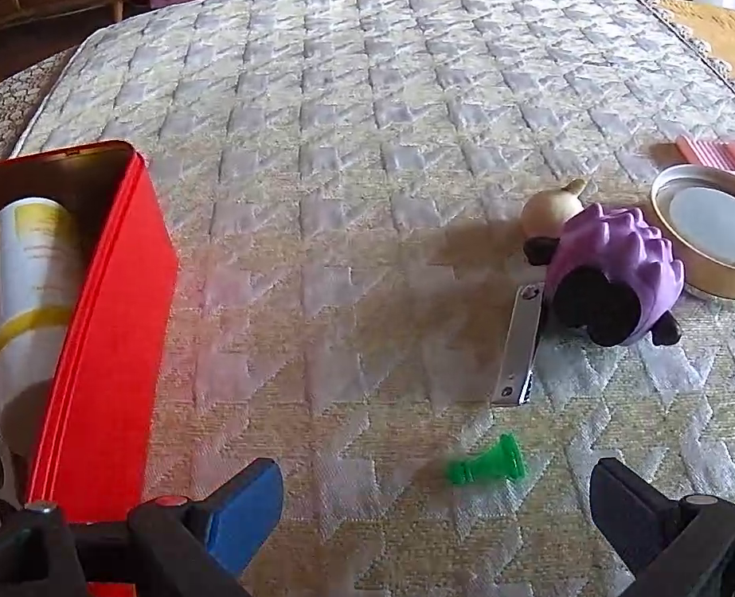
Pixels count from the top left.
Query: Estimate how far the purple spiky toy seen at (611, 273) lies from the flat metal bar seen at (520, 345) in the physical scene. Measure in cm. Just the number.
Result: 4.4
Query: The flat metal bar seen at (520, 345) vs the red tin box seen at (114, 345), which is nearer the lens?
Result: red tin box
Query: Tell me the distance between the beige figurine seen at (552, 207) and the white bottle seen at (30, 289). Measure in cm. Just the number.
Result: 20.6
Query: depth from camera for pixel (677, 540)
Measure in cm. Just the number.
Result: 7.3
Query: Estimate the camera's range to the purple spiky toy seen at (611, 273). Measure in cm. Just the number.
Result: 19.6
Query: The beige figurine seen at (552, 207) — depth in cm? Just the number.
Result: 24.1
Query: How far does the camera sit from the white bottle seen at (30, 289) in cm? Just the number.
Result: 18.4
Query: Out of pixel (1, 44) and pixel (608, 73), which one is the farther away?
Result: pixel (1, 44)
